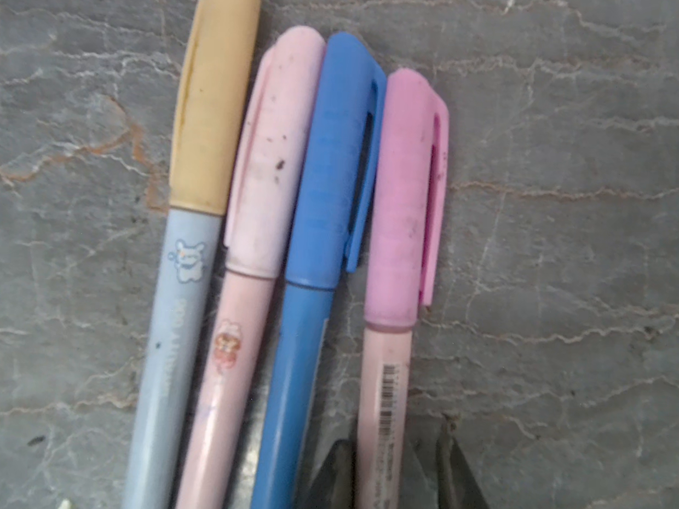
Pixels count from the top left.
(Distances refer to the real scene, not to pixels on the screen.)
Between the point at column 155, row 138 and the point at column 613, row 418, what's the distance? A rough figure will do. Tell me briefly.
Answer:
About 0.14 meters, straight-line.
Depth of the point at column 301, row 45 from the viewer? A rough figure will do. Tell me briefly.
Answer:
0.09 meters.
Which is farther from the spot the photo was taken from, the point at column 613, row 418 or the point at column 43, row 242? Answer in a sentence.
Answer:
It would be the point at column 43, row 242.
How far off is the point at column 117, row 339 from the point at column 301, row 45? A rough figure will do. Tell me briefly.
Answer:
~0.09 meters
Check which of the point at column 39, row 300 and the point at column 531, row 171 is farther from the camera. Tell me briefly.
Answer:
Farther: the point at column 39, row 300
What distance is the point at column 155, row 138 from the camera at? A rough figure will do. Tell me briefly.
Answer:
0.11 meters.
